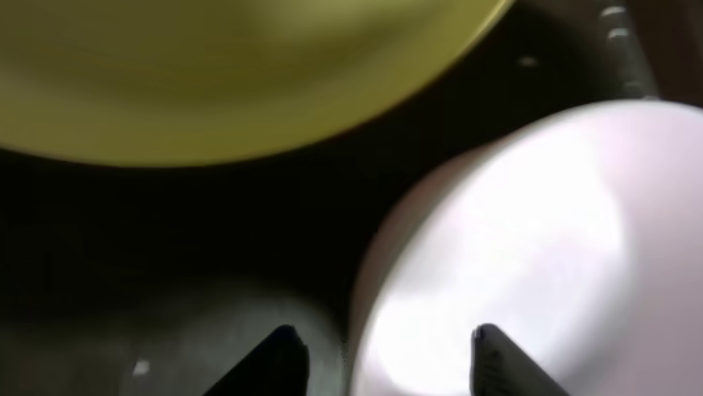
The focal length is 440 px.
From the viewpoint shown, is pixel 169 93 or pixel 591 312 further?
pixel 591 312

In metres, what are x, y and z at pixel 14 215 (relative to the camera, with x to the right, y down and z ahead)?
(-0.077, 0.004, 0.104)

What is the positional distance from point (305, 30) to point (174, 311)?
0.256 ft

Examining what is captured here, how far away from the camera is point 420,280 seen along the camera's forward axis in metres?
0.121

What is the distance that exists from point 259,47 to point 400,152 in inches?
1.76

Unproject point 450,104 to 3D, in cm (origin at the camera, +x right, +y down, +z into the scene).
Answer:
(2.8, -2.6, 12.1)

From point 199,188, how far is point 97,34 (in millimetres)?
40

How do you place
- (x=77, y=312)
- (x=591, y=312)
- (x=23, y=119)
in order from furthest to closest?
(x=591, y=312) > (x=77, y=312) > (x=23, y=119)

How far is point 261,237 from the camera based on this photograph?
0.117 metres

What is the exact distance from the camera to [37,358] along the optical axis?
0.110m

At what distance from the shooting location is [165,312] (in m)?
0.115

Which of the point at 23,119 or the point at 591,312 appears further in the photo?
the point at 591,312

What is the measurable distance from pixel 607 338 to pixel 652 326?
1.3 centimetres

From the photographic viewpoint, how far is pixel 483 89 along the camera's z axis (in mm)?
122

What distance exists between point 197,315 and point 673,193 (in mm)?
129

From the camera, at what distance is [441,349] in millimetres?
129

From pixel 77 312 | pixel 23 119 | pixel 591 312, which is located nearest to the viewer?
pixel 23 119

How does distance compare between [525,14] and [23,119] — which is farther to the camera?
[525,14]

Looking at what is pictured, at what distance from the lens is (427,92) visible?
0.119 metres

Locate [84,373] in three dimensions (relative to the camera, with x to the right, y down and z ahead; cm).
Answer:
(-6.6, 4.4, 11.3)

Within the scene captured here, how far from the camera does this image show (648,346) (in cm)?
12.1

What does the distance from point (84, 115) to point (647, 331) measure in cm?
15.5

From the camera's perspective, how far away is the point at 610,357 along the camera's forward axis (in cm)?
12.6
